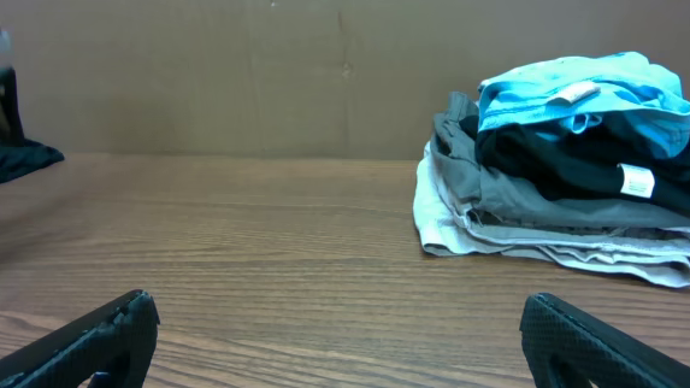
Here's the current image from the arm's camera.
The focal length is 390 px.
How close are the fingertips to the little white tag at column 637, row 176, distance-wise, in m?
Estimated at 0.390 meters.
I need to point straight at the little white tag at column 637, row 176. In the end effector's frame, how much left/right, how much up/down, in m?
Go 0.279 meters to the right and 0.086 meters down.
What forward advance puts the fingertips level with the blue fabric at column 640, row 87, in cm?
29.3 centimeters forward.
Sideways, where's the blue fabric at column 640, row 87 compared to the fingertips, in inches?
From here, 11.1 inches to the right.
